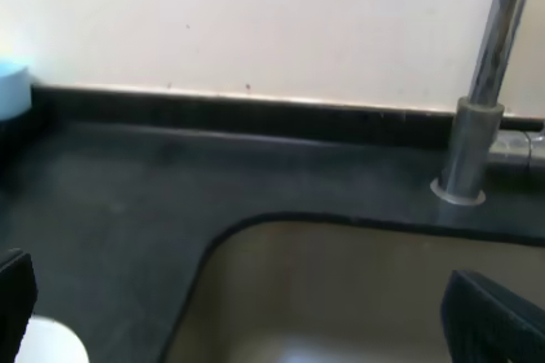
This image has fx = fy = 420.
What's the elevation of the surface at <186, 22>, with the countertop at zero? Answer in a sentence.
Measured up from the countertop, the surface at <186, 22> is at 13.1 cm.
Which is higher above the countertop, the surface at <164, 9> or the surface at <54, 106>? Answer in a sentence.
The one that's higher is the surface at <164, 9>.
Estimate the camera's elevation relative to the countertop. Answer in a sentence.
The lens's height over the countertop is 24.3 cm.
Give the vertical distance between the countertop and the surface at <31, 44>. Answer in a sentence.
Relative to the countertop, the height of the surface at <31, 44> is 9.6 cm.
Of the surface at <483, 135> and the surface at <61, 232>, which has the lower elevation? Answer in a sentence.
The one that's lower is the surface at <61, 232>.
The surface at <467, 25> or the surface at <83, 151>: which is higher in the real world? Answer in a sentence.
The one that's higher is the surface at <467, 25>.
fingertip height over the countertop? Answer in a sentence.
The fingertips are 16.7 cm off the countertop.
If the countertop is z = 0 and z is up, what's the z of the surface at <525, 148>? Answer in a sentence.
Relative to the countertop, the height of the surface at <525, 148> is 5.8 cm.
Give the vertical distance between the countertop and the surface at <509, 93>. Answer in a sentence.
Relative to the countertop, the height of the surface at <509, 93> is 6.6 cm.
